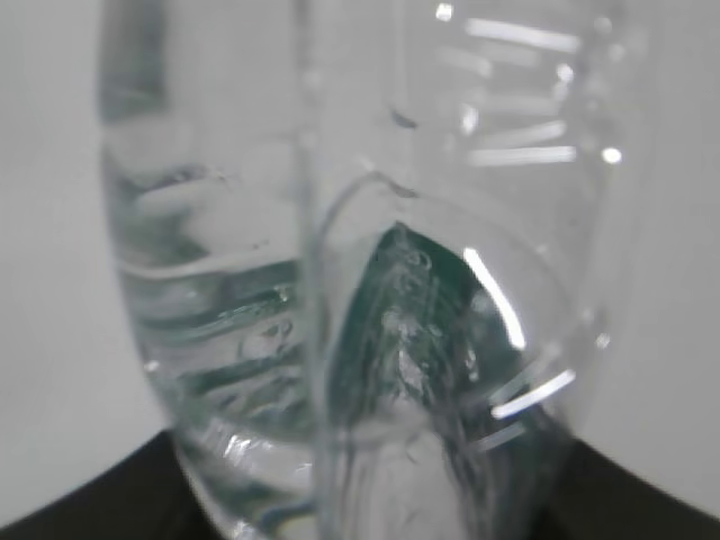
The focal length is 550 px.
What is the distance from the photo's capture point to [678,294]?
0.996ft

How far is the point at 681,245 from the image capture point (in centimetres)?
30.4

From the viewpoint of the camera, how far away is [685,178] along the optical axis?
0.305m

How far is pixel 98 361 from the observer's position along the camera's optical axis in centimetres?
32.6

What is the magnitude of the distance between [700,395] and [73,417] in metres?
0.341

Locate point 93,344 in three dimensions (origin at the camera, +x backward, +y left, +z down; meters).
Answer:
(-0.322, 0.155, 0.055)

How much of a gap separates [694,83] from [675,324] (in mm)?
132

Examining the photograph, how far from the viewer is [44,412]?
283mm

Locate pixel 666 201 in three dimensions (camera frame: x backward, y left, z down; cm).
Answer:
(-30.8, -16.8, -2.7)

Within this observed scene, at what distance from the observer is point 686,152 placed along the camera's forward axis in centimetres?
30.5

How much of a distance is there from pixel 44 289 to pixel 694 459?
35.4 centimetres

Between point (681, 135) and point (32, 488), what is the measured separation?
1.262 ft

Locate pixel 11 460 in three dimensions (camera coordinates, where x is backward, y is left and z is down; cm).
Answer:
(-26.0, 16.4, 9.9)

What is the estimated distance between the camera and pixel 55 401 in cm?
29.0

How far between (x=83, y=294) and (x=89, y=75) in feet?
0.388

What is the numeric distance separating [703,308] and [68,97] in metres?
0.357

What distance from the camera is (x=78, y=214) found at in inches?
11.85

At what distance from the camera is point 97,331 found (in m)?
0.324
